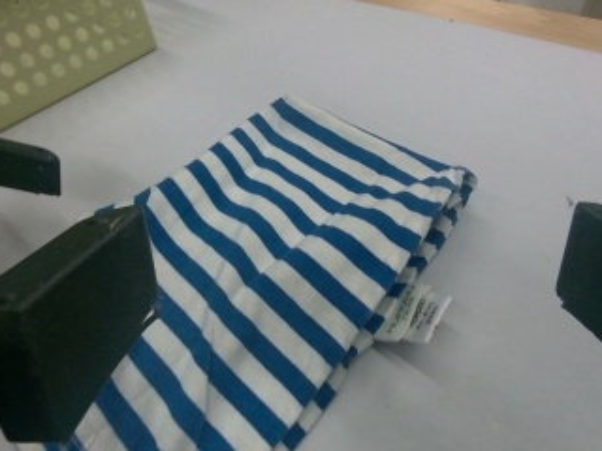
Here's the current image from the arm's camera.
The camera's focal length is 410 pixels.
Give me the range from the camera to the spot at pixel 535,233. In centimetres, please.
19.9 cm
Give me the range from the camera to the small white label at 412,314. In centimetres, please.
16.8 cm
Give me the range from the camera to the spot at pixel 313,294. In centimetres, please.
17.3 cm
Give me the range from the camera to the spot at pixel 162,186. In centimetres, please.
21.6 cm
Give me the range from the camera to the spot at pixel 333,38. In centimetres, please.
35.6 cm
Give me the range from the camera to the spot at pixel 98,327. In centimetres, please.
7.1 cm
